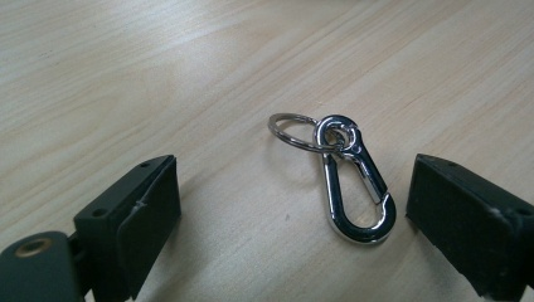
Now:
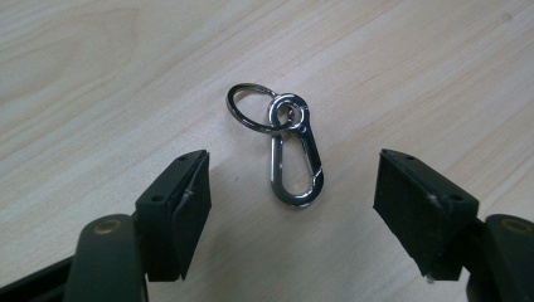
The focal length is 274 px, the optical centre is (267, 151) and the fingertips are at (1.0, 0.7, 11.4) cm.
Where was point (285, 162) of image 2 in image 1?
[343, 192]
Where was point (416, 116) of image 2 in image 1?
[481, 129]
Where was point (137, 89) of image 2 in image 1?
[173, 132]
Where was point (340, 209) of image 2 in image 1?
[423, 244]
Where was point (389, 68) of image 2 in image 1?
[433, 87]
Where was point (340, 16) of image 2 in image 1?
[369, 49]
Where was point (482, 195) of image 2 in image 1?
out of view
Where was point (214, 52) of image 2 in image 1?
[249, 91]
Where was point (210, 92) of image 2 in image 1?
[248, 127]
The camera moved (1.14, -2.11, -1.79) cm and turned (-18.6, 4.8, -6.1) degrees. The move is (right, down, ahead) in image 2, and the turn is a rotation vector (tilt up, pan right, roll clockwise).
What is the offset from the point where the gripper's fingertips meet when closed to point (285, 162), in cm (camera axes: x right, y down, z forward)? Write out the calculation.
Same point in image 1: (343, 192)
Lens distortion: small
Without the rotation = (343, 192) rotated by (18.6, -4.8, 6.1) degrees = (319, 109)
Parallax in y = 109 - 162 = -53 px
Pixels from centre = 109 - 151 = -42 px
Depth = (focal length * move down - pixels from centre * move ahead) / parallax = (274 * (-2.11) - (-42) * (-1.79)) / (-53) = (-578.14 - 75.18) / (-53) = -653.32 / (-53) = 12.3 cm
Right of the camera = (x - centre x) * depth / focal length = (285 - 267) * 12.3 / 274 = 0.8 cm
Down from the camera = (y - centre y) * depth / focal length = (162 - 151) * 12.3 / 274 = 0.5 cm
From the fingertips = (right, down, depth) - fingertips = (0.8, 0.5, 12.3) - (1.0, 0.7, 11.4) = (-0.2, -0.2, 0.9) cm
If I closed now, would that point be between the fingertips? maybe
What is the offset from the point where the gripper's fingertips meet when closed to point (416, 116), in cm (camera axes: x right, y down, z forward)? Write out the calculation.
Same point in image 1: (481, 129)
Lens distortion: small
Without the rotation = (481, 129) rotated by (18.6, -4.8, 6.1) degrees = (465, 61)
Parallax in y = 61 - 116 = -55 px
Pixels from centre = 61 - 151 = -90 px
Depth = (focal length * move down - pixels from centre * move ahead) / parallax = (274 * (-2.11) - (-90) * (-1.79)) / (-55) = (-578.14 - 161.1) / (-55) = -739.24 / (-55) = 13.4 cm
Right of the camera = (x - centre x) * depth / focal length = (416 - 267) * 13.4 / 274 = 7.3 cm
Down from the camera = (y - centre y) * depth / focal length = (116 - 151) * 13.4 / 274 = -1.7 cm
From the fingertips = (right, down, depth) - fingertips = (7.3, -1.7, 13.4) - (1.0, 0.7, 11.4) = (6.3, -2.4, 2.0) cm
If I closed now, would that point be between the fingertips? no
